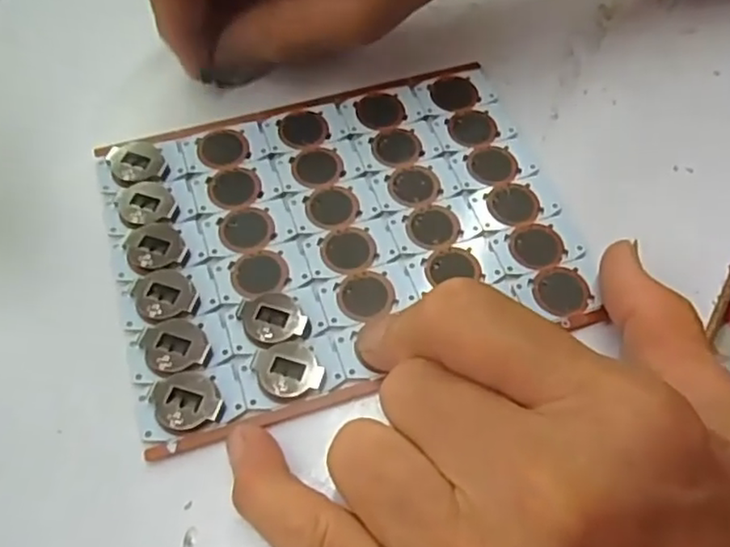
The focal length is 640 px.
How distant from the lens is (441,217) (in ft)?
0.720

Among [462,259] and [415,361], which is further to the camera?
[462,259]

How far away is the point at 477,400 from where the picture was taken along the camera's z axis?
0.143 m

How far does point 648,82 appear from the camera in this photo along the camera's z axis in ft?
0.843

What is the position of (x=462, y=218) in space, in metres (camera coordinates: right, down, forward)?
(0.033, -0.019, 0.219)

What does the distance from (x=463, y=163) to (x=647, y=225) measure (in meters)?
0.068

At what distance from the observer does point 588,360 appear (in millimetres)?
135

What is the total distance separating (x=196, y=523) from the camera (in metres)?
0.171

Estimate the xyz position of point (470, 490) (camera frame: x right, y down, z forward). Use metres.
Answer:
(0.022, 0.045, 0.130)

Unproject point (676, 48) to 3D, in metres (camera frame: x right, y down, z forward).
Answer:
(0.131, -0.094, 0.268)

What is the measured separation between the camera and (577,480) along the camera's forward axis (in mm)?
119

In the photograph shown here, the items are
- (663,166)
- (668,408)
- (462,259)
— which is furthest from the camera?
(663,166)

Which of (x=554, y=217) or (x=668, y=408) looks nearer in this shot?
(x=668, y=408)

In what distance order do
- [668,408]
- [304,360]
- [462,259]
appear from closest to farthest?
[668,408] → [304,360] → [462,259]

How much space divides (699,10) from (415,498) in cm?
25.5

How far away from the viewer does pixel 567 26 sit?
0.905 feet

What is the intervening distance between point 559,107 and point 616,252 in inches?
3.04

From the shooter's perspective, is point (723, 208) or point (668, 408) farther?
point (723, 208)

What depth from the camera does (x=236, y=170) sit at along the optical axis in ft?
0.746

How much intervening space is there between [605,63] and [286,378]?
0.611ft

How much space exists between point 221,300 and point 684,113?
0.192 m

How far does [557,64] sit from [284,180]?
127 millimetres

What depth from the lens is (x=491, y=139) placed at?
9.35 inches
